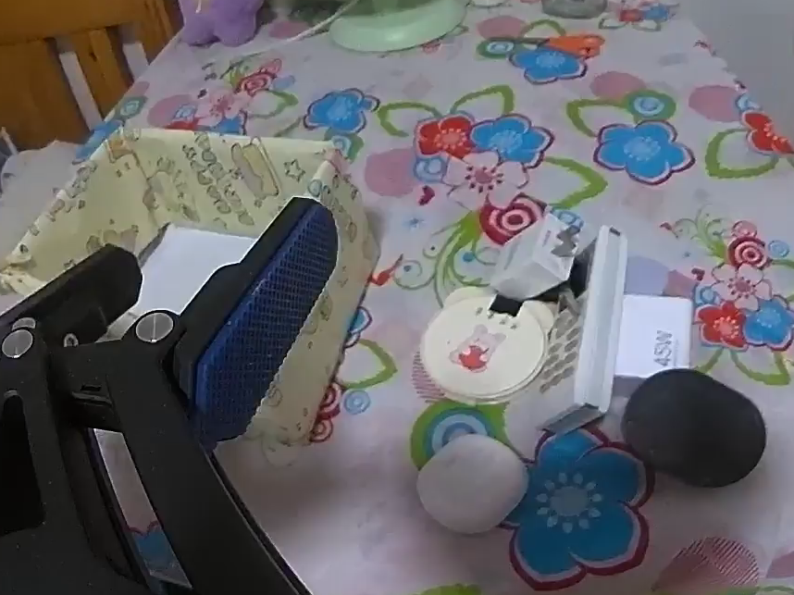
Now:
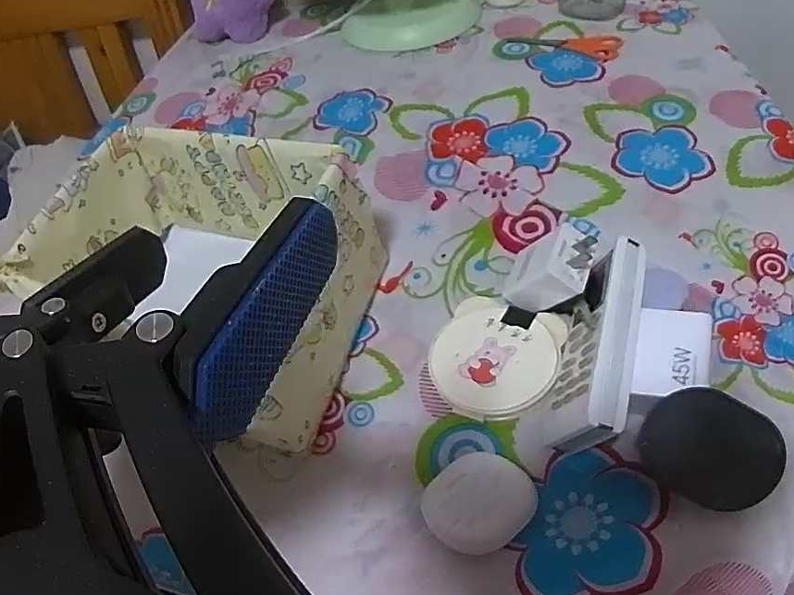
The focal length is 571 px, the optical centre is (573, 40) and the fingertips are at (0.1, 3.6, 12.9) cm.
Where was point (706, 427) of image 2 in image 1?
[689, 407]
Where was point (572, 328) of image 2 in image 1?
[558, 315]
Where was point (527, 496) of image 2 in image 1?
[519, 476]
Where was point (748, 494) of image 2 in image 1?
[731, 471]
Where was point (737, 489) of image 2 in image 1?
[720, 467]
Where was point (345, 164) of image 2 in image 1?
[337, 160]
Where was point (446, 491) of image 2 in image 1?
[440, 474]
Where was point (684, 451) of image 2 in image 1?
[668, 430]
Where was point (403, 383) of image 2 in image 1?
[396, 371]
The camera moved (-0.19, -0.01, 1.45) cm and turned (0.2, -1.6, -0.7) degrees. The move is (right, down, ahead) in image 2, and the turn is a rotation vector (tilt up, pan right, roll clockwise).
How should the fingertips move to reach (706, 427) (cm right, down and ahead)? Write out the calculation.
Same point in image 1: (689, 407)
Lens distortion: too large to triangulate
Estimated depth ≈ 21.3 cm
Right of the camera ≈ 6.1 cm
Down from the camera ≈ 17.7 cm
Offset = (right, down, depth) − fingertips = (6.1, 17.7, 21.3) − (0.1, 3.6, 12.9) = (6.0, 14.1, 8.4) cm
Is that point where the fingertips would close? no
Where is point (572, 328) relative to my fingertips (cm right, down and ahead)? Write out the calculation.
Same point in image 1: (558, 315)
Lens distortion: too large to triangulate
Estimated depth ≈ 28.7 cm
Right of the camera ≈ -0.1 cm
Down from the camera ≈ 15.9 cm
Offset = (right, down, depth) − fingertips = (-0.1, 15.9, 28.7) − (0.1, 3.6, 12.9) = (-0.2, 12.3, 15.8) cm
Is that point where the fingertips would close? no
